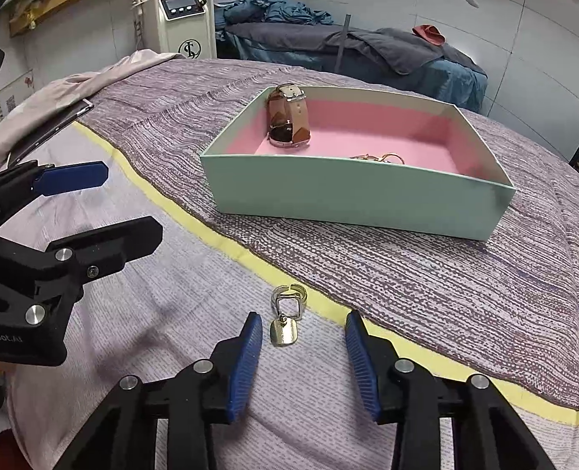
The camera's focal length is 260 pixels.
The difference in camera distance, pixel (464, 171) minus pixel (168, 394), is 12 cm.
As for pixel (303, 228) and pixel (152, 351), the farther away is pixel (303, 228).
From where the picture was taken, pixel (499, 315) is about 11 cm away.
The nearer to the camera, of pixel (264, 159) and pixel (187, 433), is pixel (187, 433).
